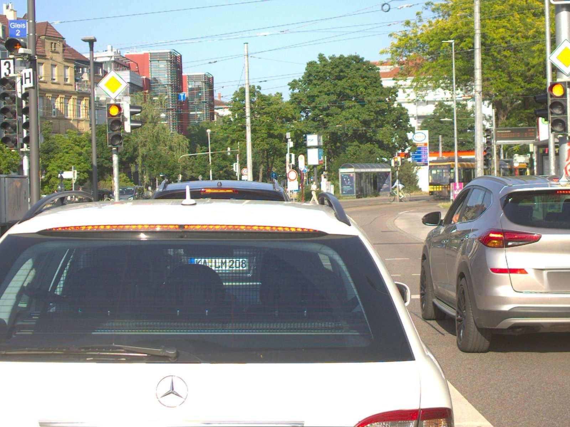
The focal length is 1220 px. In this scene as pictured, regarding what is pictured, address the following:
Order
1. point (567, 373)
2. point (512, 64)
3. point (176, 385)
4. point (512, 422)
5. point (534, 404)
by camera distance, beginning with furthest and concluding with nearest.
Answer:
point (512, 64), point (567, 373), point (534, 404), point (512, 422), point (176, 385)

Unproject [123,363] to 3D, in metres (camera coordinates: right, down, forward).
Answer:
(-0.43, 0.40, 3.28)

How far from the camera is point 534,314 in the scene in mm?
10471

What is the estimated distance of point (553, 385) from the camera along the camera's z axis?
9619 mm

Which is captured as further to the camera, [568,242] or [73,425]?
[568,242]

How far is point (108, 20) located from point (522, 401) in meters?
15.4

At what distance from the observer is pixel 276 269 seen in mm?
3643

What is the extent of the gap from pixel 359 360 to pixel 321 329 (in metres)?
0.14

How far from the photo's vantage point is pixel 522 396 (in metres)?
9.10

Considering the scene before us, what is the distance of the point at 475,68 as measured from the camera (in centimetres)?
7267

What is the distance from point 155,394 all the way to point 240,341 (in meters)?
0.31

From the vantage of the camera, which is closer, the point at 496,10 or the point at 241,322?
the point at 241,322

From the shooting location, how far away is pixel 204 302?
11.4 feet

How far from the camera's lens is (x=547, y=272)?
1091cm

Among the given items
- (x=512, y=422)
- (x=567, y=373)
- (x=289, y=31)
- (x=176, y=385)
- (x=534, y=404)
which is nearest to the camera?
(x=176, y=385)

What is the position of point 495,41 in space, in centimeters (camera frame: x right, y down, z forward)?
(1254, -1020, 7279)

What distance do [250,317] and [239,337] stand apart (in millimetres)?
121

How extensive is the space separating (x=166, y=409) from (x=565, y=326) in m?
7.66

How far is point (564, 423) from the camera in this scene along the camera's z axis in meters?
8.15

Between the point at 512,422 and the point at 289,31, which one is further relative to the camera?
the point at 289,31

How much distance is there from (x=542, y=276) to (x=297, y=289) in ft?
23.6

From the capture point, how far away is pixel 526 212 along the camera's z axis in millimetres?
10607

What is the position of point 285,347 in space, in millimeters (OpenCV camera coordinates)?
(0, 406, 3727)
